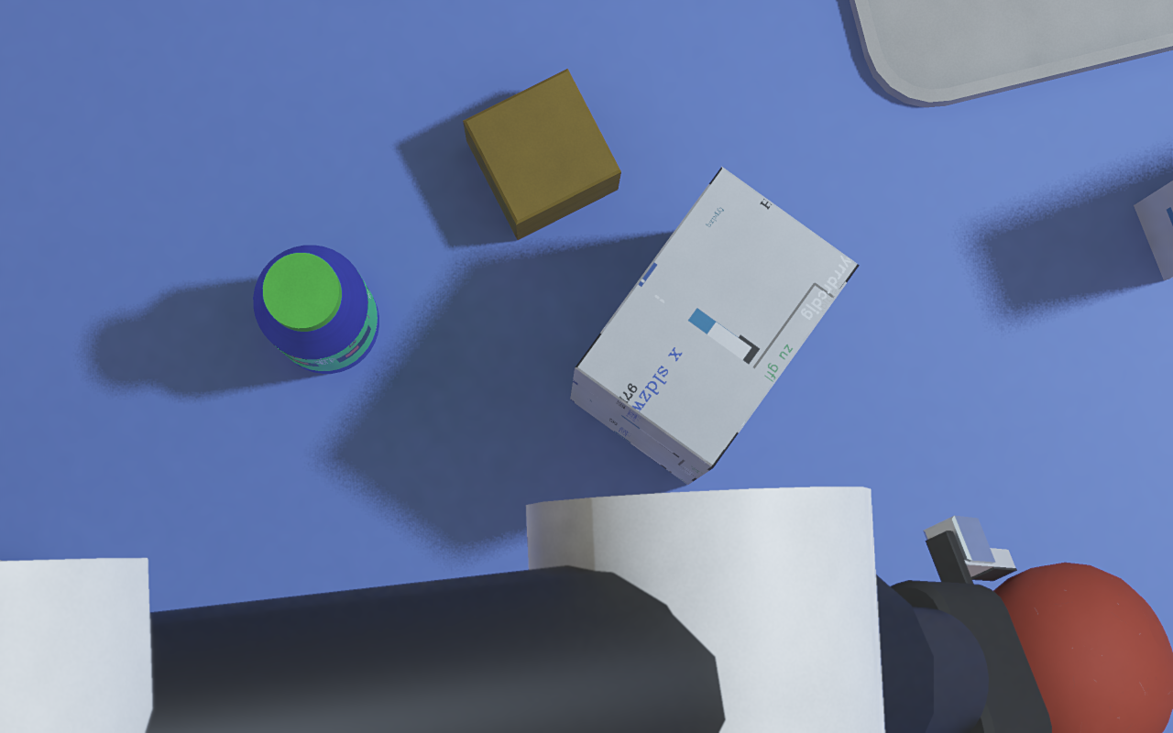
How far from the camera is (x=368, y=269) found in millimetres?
1068

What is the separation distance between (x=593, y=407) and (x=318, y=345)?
121 millimetres

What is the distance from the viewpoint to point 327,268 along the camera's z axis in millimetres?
951

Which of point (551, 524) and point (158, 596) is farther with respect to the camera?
point (158, 596)

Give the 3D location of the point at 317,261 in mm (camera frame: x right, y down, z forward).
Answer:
(-106, -41, 951)

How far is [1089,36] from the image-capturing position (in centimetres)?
108.0

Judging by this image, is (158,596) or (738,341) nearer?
(738,341)

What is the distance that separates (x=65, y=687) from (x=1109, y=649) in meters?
0.460

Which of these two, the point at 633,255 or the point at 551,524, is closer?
the point at 551,524

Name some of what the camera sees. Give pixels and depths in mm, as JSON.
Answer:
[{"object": "box", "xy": [709, 327], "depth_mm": 905}]

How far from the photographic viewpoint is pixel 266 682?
543 mm

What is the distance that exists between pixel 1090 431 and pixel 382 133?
1.116ft

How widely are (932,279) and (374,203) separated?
0.250 m

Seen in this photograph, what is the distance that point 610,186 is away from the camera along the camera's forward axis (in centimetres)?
105.0

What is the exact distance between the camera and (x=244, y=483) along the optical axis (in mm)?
1059

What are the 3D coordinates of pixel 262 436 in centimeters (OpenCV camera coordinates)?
(-14.2, 3.1, 106.1)

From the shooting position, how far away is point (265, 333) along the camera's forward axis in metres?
0.982

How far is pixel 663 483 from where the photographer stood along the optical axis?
3.484 ft
